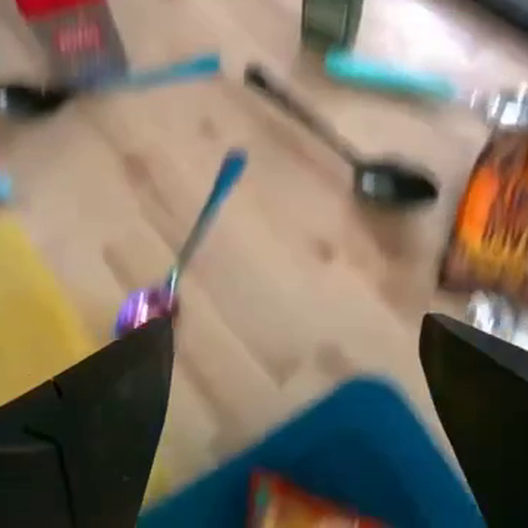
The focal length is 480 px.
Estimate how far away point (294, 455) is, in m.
0.27
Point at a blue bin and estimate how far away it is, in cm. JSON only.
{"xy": [355, 449], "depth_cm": 27.2}
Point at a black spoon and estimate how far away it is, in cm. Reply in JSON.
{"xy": [390, 184], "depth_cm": 34.4}
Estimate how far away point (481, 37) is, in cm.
42.3
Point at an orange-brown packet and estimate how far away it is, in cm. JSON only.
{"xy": [502, 254], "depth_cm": 31.7}
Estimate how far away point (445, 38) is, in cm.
42.4
